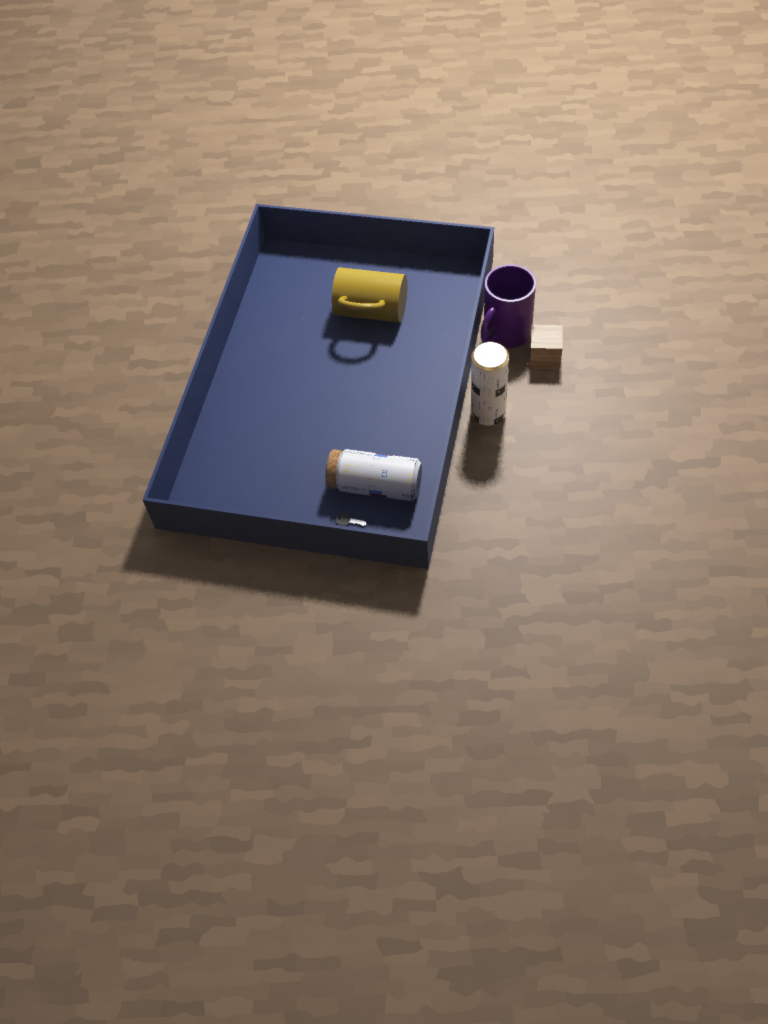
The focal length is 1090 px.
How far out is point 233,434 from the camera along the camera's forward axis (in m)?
1.652

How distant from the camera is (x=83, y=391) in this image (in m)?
1.719

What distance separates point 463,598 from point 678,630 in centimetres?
28.6

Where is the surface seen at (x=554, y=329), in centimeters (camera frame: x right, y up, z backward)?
(26.1, 27.9, -166.9)

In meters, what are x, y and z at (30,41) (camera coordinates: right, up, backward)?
(-0.724, 0.964, -2.237)

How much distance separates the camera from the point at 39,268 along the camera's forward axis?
187.5 centimetres

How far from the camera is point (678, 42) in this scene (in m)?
2.110

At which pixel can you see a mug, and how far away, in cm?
(369, 294), 170.2 cm

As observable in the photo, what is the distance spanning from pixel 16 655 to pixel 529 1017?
0.798 metres

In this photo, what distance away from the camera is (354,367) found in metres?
1.709

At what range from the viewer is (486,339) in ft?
5.472

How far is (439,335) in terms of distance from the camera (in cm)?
173.5

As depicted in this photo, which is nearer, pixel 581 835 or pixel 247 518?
pixel 581 835

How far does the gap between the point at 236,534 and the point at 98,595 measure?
208 mm

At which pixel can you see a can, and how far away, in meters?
[489, 383], 1.548 meters

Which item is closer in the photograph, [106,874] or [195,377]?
[106,874]

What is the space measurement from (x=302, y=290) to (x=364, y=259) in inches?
4.78

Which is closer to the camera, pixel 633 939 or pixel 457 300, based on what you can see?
pixel 633 939

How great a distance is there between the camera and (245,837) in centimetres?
132.1
